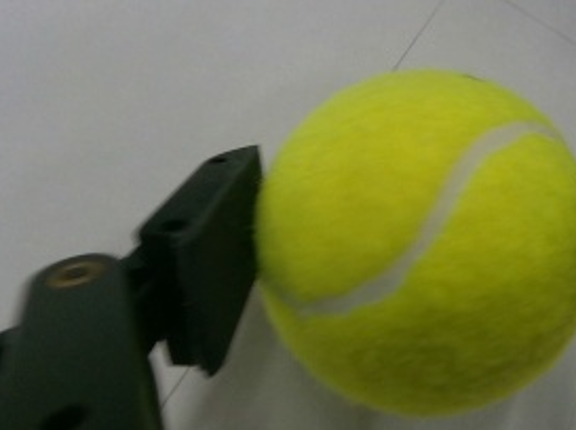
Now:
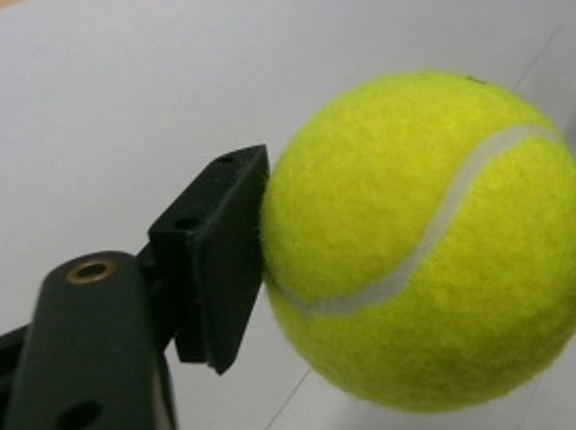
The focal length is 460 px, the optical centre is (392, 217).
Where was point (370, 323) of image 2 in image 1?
moved
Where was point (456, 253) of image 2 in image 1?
moved
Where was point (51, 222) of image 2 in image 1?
out of view
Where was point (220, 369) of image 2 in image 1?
on the gripper
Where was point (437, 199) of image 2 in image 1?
moved
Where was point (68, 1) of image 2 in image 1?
out of view
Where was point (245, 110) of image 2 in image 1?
out of view
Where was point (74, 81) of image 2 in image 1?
out of view
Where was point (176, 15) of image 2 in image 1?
out of view
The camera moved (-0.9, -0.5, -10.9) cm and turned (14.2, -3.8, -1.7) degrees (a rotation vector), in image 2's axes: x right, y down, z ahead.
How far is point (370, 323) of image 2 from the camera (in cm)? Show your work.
In image 1: it moved, so can't triangulate
Depth ≈ 7.9 cm
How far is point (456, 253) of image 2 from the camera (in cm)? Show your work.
In image 1: it moved, so can't triangulate
Depth ≈ 7.5 cm
